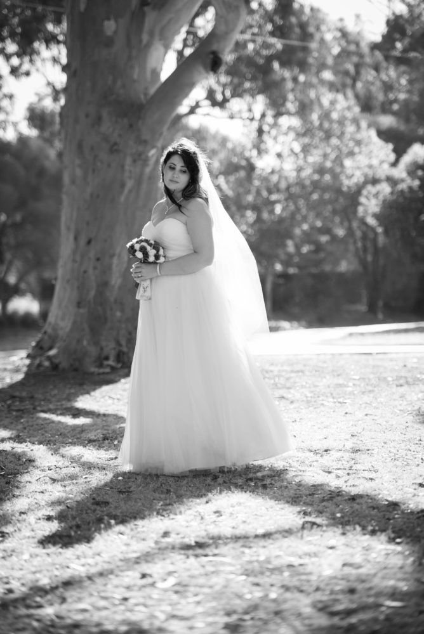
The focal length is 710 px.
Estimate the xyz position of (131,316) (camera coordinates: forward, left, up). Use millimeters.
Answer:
(10758, 1222, 5)

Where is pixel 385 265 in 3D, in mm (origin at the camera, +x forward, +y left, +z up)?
(32625, -7948, 2368)

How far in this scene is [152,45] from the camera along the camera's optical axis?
1075 centimetres

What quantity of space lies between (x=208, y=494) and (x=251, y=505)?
387 mm

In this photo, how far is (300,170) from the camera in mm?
28500

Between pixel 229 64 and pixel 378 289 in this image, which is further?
pixel 378 289

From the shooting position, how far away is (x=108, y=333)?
34.6 ft

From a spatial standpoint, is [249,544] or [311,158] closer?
[249,544]

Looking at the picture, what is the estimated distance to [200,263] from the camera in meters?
5.03

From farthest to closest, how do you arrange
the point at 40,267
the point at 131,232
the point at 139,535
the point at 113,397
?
the point at 40,267, the point at 131,232, the point at 113,397, the point at 139,535

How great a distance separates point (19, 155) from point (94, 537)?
25227 millimetres

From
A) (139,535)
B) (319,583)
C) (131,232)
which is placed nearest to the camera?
(319,583)

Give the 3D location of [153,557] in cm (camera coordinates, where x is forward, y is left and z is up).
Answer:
(336, 28, -114)

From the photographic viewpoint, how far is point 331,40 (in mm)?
16359

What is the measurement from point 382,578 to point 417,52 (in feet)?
56.6

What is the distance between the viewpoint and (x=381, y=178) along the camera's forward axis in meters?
29.5

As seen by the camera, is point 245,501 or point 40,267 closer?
point 245,501

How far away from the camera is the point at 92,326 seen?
34.5 ft

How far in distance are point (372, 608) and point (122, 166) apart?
28.2 feet

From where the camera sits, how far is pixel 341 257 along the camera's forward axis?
120ft

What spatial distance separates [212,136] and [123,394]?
2034 centimetres

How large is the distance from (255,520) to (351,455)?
1.67 m

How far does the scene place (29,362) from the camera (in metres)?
10.9
